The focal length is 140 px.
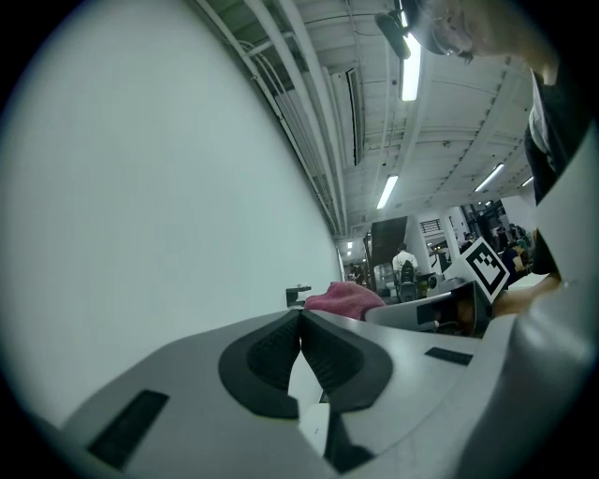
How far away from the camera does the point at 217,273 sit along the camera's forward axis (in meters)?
0.350

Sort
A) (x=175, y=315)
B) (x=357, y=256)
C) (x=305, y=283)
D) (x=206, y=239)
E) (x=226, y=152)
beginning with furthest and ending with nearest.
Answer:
(x=357, y=256)
(x=305, y=283)
(x=226, y=152)
(x=206, y=239)
(x=175, y=315)

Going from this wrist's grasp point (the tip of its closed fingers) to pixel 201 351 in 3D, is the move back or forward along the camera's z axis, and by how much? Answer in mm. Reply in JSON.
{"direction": "back", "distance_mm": 59}

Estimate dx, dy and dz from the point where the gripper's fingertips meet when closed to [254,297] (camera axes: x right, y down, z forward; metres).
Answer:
(-0.162, 0.151, 0.362)

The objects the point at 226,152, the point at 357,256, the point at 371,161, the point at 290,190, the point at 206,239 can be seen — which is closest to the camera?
the point at 206,239

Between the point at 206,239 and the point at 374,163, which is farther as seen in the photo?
the point at 374,163

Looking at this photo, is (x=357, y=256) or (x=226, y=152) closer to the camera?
(x=226, y=152)

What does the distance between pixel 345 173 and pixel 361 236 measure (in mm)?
3036

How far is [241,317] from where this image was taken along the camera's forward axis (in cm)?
39.2

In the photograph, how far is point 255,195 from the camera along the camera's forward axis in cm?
61.3

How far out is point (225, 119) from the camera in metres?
0.455

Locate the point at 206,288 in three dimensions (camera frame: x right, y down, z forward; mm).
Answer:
(-226, 122, 305)

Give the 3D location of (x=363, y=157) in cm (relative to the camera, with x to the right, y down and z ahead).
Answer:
(108.1, -134.7, 200.2)

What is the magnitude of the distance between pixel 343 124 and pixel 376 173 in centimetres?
137.9

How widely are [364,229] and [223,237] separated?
4774mm

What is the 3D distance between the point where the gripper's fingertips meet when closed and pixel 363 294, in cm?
10.9

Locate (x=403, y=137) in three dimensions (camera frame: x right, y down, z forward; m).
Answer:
(1.581, -1.532, 1.529)

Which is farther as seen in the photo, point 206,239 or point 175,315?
point 206,239

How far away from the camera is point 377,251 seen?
448.6 cm

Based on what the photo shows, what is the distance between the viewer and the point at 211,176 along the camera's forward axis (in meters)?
0.378

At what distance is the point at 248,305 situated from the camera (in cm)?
43.3

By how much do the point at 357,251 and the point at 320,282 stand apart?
4.003 m

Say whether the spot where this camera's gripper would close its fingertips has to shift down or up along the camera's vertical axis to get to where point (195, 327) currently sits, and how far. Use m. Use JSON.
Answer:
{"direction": "down", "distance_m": 0.145}

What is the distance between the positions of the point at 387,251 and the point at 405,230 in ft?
2.962

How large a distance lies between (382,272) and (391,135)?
13.009 ft

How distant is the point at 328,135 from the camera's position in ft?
4.179

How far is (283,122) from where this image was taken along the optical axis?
1.060 m
